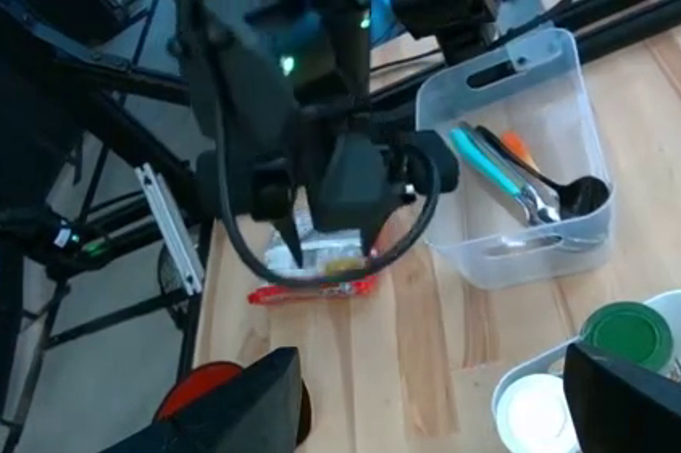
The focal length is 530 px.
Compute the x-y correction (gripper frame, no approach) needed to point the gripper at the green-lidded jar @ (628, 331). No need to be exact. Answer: right by 11 cm, then down by 6 cm
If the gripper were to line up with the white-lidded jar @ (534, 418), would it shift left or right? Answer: right
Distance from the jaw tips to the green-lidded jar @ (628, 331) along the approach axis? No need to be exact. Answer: approximately 14 cm
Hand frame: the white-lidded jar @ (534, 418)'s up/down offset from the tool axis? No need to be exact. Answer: down by 10 cm
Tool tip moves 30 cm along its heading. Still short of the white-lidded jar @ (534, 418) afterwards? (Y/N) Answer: N
